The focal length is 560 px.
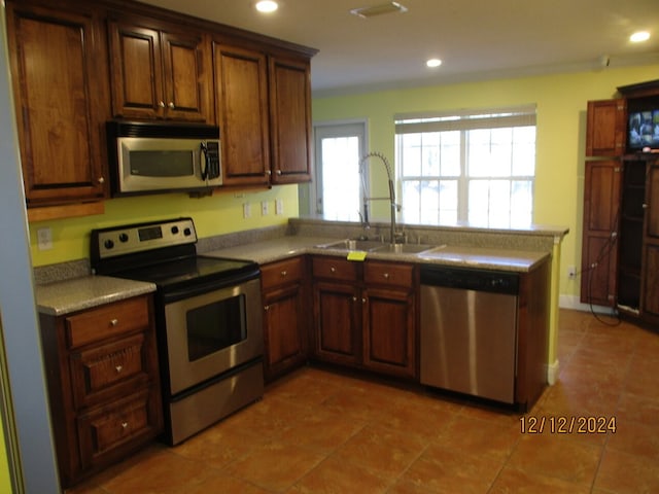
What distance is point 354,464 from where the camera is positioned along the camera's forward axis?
2.70 m

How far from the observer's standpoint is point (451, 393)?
3432mm

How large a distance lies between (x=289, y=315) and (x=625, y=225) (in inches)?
125

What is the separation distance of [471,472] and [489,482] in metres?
0.10

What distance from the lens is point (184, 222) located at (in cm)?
353

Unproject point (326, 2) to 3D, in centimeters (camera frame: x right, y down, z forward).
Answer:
(-1, -130, 296)

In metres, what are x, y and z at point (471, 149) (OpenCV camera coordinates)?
(1.46, -1.00, 5.76)

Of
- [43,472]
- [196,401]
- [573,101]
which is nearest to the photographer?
[43,472]

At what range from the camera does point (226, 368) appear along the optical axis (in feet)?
10.3

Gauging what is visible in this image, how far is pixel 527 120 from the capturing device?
5.32 meters

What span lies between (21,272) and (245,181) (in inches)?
110

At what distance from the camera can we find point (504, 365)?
10.3 feet

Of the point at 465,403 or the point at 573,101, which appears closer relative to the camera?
the point at 465,403

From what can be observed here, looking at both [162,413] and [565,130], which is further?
[565,130]

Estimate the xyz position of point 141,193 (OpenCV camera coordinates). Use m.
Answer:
(-1.00, -0.28, 2.98)

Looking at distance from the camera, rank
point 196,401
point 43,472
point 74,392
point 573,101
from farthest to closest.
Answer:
point 573,101, point 196,401, point 74,392, point 43,472

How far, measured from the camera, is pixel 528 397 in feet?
10.4

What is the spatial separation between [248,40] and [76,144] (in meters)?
1.42

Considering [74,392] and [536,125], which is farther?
[536,125]

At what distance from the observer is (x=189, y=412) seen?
116 inches

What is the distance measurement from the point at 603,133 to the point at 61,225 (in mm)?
4266

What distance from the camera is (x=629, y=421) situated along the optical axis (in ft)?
10.0

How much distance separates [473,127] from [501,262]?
2912 mm
